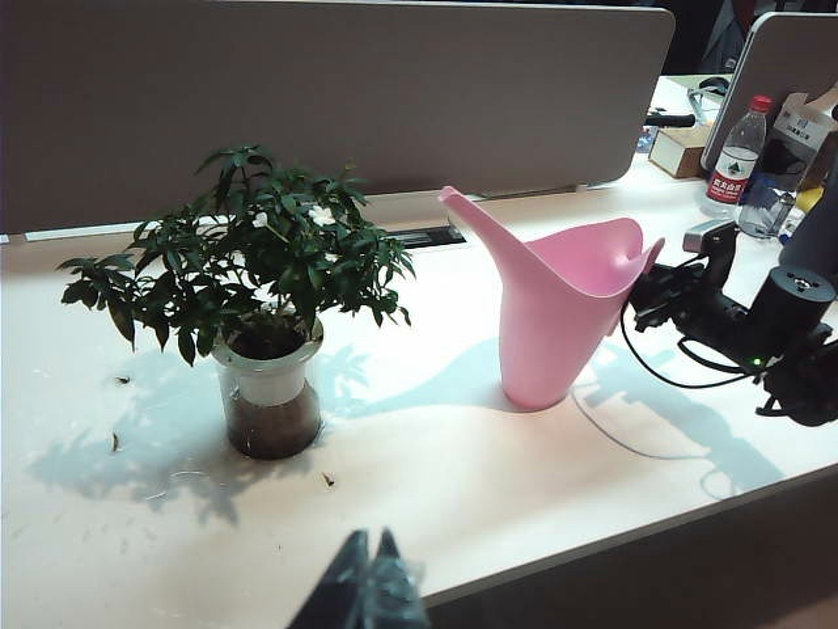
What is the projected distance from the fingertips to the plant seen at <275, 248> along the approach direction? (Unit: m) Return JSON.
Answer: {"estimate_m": 0.374}
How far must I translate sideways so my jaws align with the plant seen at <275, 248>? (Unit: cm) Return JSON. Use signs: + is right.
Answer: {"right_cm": -11.7}
